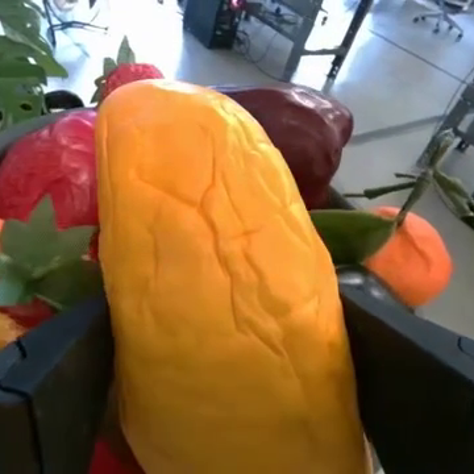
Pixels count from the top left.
are my fingertips right of the orange fruit at pixel (412, 262)?
=> No
Look at the orange fruit at pixel (412, 262): is the long yellow-orange fruit at pixel (235, 366) to its left or its right in the photo?
=> Left
Considering only the image's vertical axis, to reach the long yellow-orange fruit at pixel (235, 366), which way does the orange fruit at pixel (412, 262) need to move?
=> Down
Destination is the orange fruit at pixel (412, 262). Moving the long yellow-orange fruit at pixel (235, 366) there: closer to the camera or farther from the camera?
=> Farther
